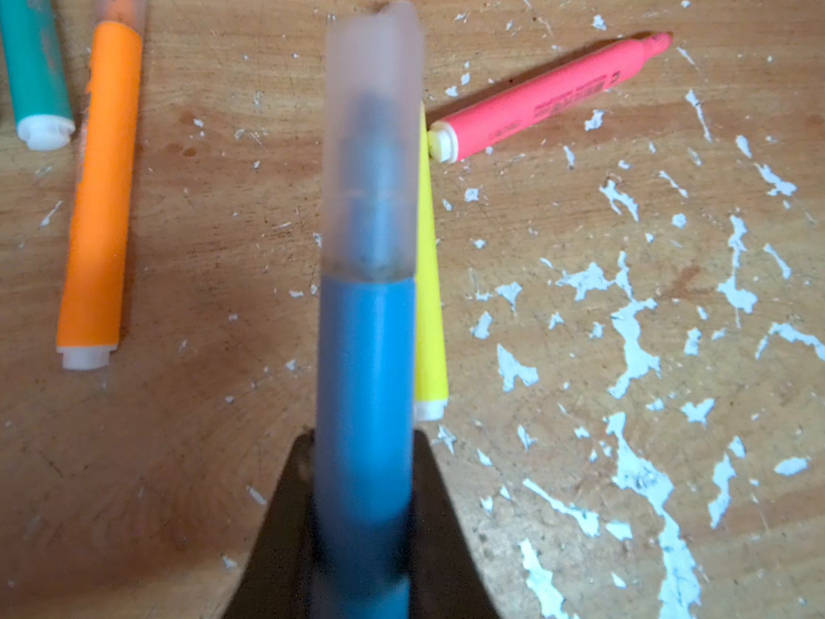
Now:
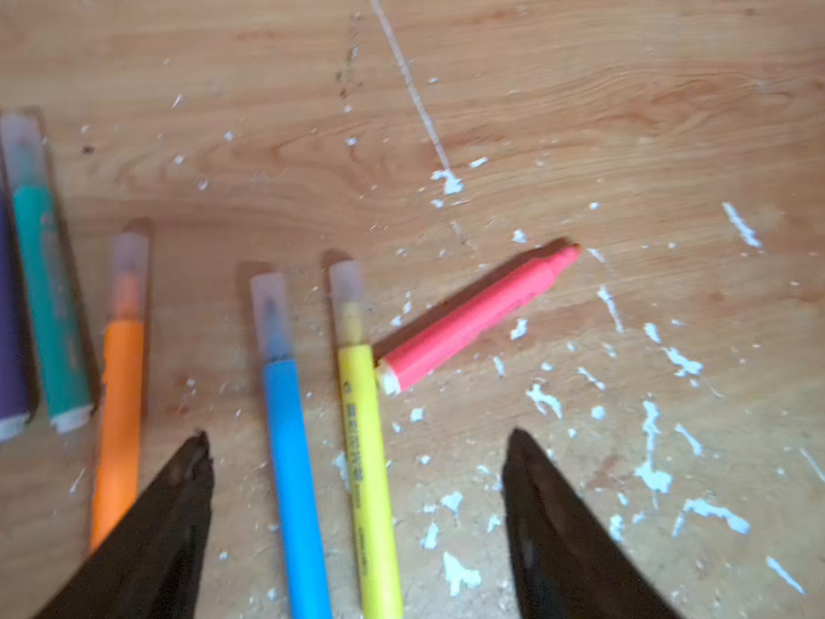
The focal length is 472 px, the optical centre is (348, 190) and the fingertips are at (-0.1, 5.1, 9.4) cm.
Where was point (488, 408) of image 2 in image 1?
[554, 199]
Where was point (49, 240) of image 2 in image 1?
out of view
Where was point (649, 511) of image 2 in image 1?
[731, 329]
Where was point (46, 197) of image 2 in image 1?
out of view
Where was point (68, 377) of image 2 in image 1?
[43, 80]
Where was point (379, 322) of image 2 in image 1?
[431, 90]
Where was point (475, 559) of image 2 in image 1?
[532, 356]
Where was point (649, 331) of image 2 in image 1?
[740, 143]
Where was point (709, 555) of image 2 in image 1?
[793, 382]
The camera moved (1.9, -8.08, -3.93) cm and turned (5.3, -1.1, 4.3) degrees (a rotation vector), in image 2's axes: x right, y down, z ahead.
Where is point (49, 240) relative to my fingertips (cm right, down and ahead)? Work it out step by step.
In image 1: out of view, so can't triangulate
Depth ≈ 20.5 cm
Right of the camera ≈ -13.1 cm
Down from the camera ≈ 2.0 cm
From the fingertips = (right, down, depth) - fingertips = (-13.1, 2.0, 20.5) - (-0.1, 5.1, 9.4) = (-13.0, -3.1, 11.1) cm
Between the fingers? no
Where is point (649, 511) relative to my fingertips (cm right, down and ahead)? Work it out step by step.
In image 1: (731, 329)
Lens distortion: small, but non-square pixels can throw off triangulation
Depth ≈ 21.4 cm
Right of the camera ≈ 13.7 cm
Down from the camera ≈ 13.7 cm
From the fingertips = (right, down, depth) - fingertips = (13.7, 13.7, 21.4) - (-0.1, 5.1, 9.4) = (13.8, 8.6, 12.0) cm
Between the fingers? no
